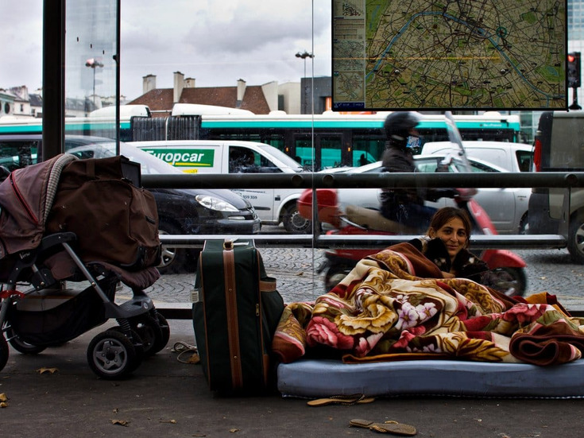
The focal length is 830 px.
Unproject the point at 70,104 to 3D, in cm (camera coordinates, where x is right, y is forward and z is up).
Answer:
(-174, 660, 90)

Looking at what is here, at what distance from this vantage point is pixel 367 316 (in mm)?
4731

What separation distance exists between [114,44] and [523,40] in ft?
10.9

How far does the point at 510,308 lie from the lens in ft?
16.4

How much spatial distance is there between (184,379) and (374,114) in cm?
273

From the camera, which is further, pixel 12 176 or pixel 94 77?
pixel 94 77

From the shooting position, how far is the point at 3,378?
16.8 feet

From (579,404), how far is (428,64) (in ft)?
10.1

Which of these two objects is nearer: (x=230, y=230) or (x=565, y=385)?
(x=565, y=385)

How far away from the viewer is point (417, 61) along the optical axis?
6.48m

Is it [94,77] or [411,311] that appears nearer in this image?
[411,311]

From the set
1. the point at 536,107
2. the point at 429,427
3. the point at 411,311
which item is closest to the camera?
the point at 429,427

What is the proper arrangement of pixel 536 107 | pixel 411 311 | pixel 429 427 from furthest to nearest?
1. pixel 536 107
2. pixel 411 311
3. pixel 429 427

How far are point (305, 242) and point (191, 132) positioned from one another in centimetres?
139

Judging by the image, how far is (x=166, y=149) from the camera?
23.3ft

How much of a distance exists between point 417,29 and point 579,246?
2.20 metres

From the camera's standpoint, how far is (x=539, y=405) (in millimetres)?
4311

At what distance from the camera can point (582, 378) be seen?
436cm

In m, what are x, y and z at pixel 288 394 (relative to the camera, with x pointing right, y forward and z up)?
(-0.02, 4.49, -0.95)

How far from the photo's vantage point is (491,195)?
6.65 meters

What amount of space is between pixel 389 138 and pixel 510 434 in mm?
3257

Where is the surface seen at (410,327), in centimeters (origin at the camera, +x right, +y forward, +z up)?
(67, 471, -62)

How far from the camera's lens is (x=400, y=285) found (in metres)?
4.88
